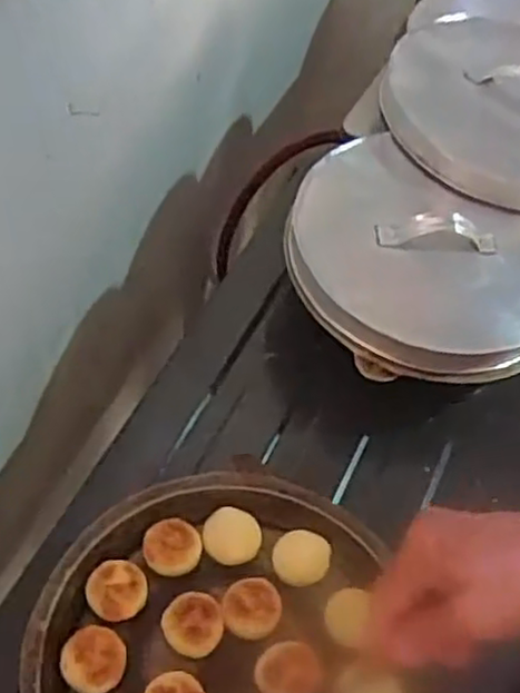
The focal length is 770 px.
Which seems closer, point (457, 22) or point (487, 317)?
point (487, 317)

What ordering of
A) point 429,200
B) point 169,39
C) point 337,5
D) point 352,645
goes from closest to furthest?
point 352,645 → point 429,200 → point 169,39 → point 337,5

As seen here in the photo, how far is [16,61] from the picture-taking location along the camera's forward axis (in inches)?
21.68

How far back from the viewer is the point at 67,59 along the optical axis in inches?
23.76

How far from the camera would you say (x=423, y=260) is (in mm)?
680

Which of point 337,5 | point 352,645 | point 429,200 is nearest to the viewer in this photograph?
point 352,645

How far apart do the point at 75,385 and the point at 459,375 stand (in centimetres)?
56.0

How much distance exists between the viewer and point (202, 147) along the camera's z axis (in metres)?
0.99

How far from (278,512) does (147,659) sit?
14.0 centimetres

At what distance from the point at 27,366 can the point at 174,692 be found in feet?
1.21

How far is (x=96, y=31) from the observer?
0.63m

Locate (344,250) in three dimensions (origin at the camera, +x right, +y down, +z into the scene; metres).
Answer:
(0.073, -0.081, 0.675)

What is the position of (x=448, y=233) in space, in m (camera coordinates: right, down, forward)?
(0.162, -0.096, 0.674)

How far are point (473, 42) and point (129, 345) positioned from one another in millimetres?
592

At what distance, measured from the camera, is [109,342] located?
108.0cm

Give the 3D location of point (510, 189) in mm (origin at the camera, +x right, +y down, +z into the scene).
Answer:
(226, -140, 713)

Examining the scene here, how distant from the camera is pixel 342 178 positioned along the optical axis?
2.355 feet

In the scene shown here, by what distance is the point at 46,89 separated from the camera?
58.9 cm

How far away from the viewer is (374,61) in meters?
1.39

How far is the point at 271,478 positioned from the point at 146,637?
143 mm

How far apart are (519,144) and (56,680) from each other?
1.987ft

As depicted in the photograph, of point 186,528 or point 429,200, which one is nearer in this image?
point 186,528

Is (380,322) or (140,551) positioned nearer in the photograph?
(140,551)
